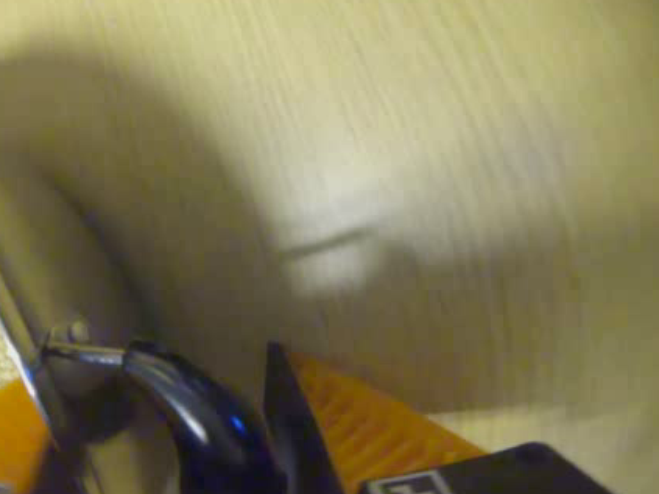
The camera sees the spot at pixel (493, 423) at a depth of 14.7 centimetres.
The spot at pixel (493, 423) and the spot at pixel (282, 349) sit about 7.5 centimetres from each other.
The spot at pixel (384, 405) and the spot at pixel (293, 206) sit about 7.2 centimetres from each other.
